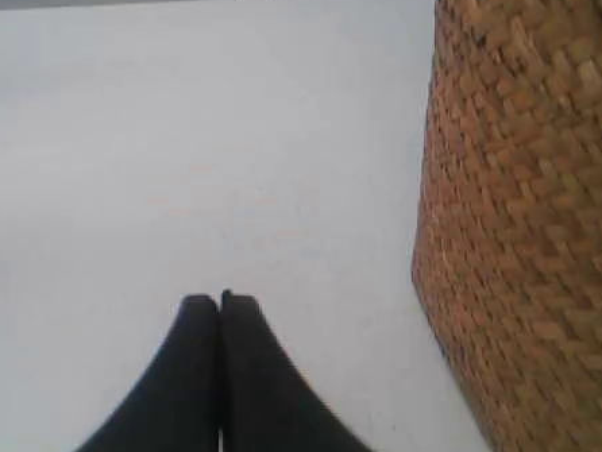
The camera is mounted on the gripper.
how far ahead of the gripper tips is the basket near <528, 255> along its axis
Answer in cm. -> 8.5cm.
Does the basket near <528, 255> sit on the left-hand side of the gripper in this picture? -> No.
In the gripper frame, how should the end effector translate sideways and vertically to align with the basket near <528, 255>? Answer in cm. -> Right by 9.8cm, then down by 2.8cm.
